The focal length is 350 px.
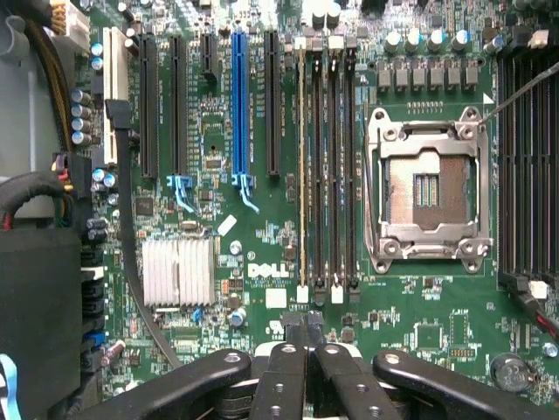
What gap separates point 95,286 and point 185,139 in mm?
114

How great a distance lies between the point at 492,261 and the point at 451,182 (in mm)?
56

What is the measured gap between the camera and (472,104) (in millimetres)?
213

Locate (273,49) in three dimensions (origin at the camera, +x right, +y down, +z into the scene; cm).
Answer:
(-0.3, -10.3, 21.5)

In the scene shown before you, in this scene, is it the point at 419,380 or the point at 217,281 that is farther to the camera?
the point at 217,281

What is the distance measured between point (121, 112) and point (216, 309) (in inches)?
5.44

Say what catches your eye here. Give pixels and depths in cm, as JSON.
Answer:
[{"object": "motherboard", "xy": [262, 244], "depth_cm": 22.4}, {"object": "silver-framed processor socket", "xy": [429, 188], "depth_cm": 21.3}, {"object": "ribbed silver heatsink", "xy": [178, 271], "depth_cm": 22.2}]

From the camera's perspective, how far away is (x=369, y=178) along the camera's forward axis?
212 mm

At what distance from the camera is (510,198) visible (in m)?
0.210

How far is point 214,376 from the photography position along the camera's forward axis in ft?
0.300

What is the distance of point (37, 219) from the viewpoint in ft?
0.675

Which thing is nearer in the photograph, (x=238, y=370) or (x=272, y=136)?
(x=238, y=370)

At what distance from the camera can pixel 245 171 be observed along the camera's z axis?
0.217 meters

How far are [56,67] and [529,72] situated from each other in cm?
29.3

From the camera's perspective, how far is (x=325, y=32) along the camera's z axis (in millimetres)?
220

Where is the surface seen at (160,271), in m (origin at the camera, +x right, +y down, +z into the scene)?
(-0.076, 0.037, 0.222)

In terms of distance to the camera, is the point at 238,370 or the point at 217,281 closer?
the point at 238,370

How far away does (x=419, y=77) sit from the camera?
8.23 inches
